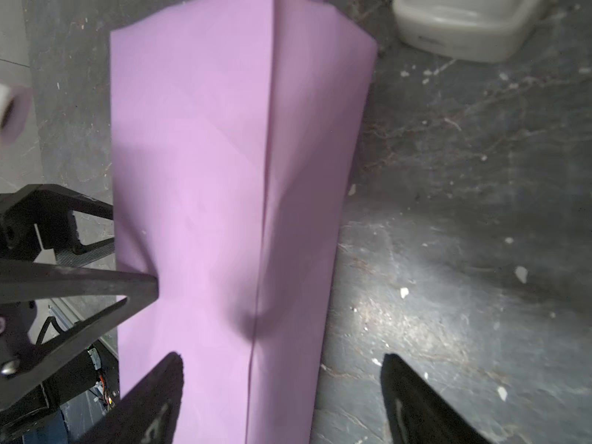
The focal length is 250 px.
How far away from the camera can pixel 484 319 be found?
0.410ft

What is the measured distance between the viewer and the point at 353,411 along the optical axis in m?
0.170

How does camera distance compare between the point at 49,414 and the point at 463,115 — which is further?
the point at 49,414

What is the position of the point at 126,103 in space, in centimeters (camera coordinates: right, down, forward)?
(-8.8, -5.8, 12.5)

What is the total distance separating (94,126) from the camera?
326 mm

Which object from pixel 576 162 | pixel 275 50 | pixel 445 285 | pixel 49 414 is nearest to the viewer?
pixel 275 50

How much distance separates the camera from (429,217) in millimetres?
131

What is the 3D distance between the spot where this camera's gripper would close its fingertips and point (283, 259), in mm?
37

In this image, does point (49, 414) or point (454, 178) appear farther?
point (49, 414)

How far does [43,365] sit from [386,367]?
0.521 ft

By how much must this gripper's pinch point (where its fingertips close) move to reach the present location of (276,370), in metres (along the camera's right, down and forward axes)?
(-0.004, 0.016, 0.024)

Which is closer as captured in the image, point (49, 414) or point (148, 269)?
point (148, 269)

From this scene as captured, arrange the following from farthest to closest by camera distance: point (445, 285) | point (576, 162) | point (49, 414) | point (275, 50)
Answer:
point (49, 414) > point (445, 285) > point (576, 162) > point (275, 50)

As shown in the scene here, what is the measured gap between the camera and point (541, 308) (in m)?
0.114

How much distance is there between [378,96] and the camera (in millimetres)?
137

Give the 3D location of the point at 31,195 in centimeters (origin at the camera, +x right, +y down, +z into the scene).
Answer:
(-18.4, -1.7, 16.4)

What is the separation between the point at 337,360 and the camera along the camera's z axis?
0.563 ft

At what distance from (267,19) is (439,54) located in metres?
0.089

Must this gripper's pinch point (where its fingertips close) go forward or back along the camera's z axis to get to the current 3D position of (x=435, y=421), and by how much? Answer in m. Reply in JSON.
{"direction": "back", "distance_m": 0.030}

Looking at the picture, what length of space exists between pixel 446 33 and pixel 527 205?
0.248 ft

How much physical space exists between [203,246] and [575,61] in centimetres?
16.3

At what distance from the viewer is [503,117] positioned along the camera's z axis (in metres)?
0.112

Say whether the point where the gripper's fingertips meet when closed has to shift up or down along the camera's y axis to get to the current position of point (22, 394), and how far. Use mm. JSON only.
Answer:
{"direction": "down", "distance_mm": 26}

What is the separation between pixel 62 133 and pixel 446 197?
54.6 centimetres

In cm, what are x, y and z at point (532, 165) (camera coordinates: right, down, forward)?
(9.9, -2.2, 10.9)

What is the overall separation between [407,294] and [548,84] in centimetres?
10.4

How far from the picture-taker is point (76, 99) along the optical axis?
0.346 metres
